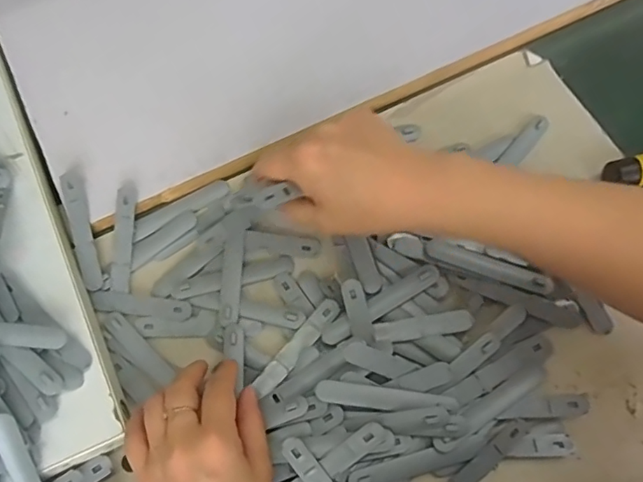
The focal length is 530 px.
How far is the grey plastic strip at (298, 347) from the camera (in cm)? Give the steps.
Edge pixels: (335, 301), (256, 394)
Actual span ≈ 9.0 cm
Span in the image = sqrt((335 - 256)^2 + (394 - 301)^2) = 122 px
Distance = focal length * actual span / span in the image = 530 * 9.0 / 122 = 39.1 cm
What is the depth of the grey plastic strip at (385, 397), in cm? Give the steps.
Edge pixels: (314, 390), (457, 407)
Actual span ≈ 9.7 cm
Span in the image = sqrt((457 - 314)^2 + (407 - 390)^2) = 144 px
Distance = focal length * actual span / span in the image = 530 * 9.7 / 144 = 35.7 cm
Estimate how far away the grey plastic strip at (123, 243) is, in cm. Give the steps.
Edge pixels: (128, 181), (119, 292)
Actual span ≈ 8.7 cm
Span in the image = sqrt((128 - 119)^2 + (292 - 181)^2) = 111 px
Distance = focal length * actual span / span in the image = 530 * 8.7 / 111 = 41.5 cm
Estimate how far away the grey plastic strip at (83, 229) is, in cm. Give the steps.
Edge pixels: (68, 169), (93, 291)
Actual span ≈ 9.8 cm
Span in the image = sqrt((93 - 68)^2 + (291 - 169)^2) = 125 px
Distance = focal length * actual span / span in the image = 530 * 9.8 / 125 = 41.6 cm
